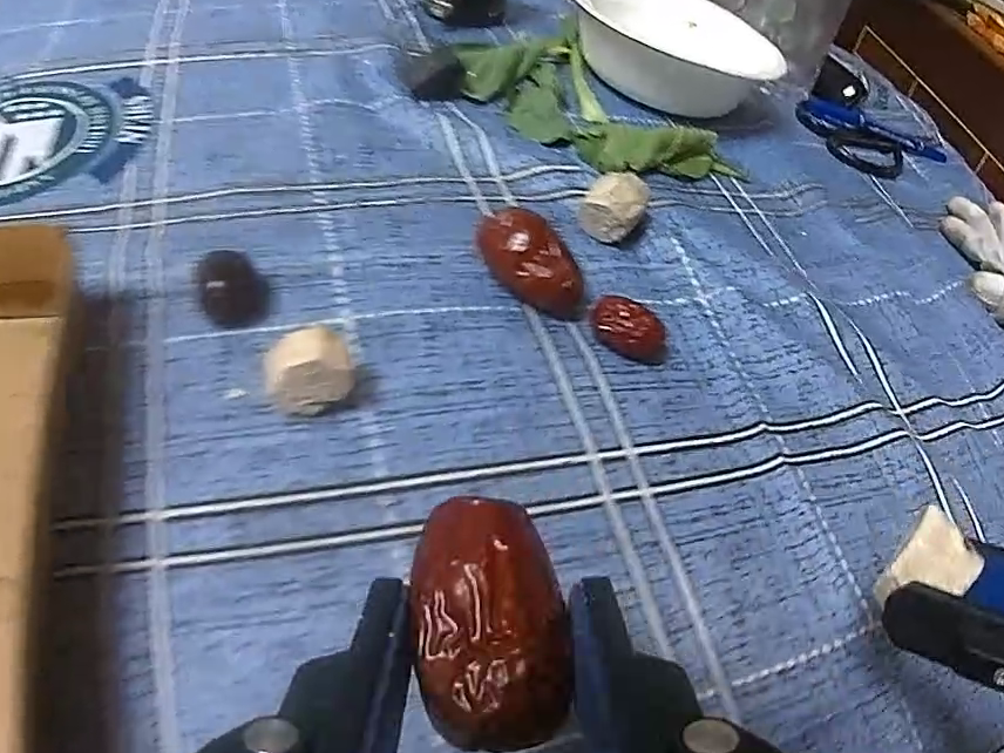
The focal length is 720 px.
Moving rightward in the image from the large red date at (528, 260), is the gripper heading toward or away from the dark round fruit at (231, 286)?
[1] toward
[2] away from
2
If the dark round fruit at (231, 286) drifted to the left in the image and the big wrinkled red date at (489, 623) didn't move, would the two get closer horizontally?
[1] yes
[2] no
2
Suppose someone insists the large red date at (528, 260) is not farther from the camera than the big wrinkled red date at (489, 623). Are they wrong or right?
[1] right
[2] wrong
2
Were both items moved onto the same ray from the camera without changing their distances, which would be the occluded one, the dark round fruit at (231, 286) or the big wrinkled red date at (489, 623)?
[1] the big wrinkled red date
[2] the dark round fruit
2
